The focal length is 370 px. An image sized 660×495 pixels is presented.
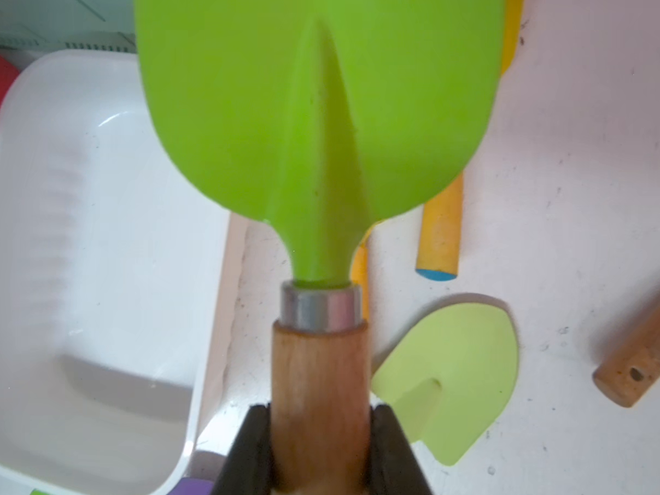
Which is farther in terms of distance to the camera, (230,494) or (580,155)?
(580,155)

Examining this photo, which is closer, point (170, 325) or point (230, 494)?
point (230, 494)

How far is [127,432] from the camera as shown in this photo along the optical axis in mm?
273

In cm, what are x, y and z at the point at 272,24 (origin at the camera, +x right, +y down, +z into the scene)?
(-1.1, -4.0, 6.7)

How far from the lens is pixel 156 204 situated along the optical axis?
11.03 inches

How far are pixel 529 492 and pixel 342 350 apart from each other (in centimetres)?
24.8

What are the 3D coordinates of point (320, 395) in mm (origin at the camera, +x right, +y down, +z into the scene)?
(-2, 27, 76)

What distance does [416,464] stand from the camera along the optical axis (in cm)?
6.9

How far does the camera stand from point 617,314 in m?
0.24

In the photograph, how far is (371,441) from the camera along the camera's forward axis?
82 mm

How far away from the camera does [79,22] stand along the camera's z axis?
24.6cm

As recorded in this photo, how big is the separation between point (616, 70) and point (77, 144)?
0.40m

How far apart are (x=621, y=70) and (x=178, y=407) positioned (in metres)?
0.38

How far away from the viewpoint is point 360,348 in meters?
0.08

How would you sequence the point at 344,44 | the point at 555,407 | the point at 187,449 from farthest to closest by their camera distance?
the point at 555,407, the point at 187,449, the point at 344,44

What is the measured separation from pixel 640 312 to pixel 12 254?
0.43 meters

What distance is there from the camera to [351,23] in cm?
6.8

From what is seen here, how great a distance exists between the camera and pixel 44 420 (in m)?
0.27

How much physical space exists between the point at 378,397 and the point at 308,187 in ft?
0.70

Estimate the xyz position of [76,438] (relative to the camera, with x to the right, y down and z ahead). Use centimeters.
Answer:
(-17.5, 12.2, 26.2)

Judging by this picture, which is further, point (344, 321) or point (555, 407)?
point (555, 407)

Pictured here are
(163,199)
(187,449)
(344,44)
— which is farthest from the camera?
(163,199)

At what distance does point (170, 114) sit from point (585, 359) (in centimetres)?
27.8
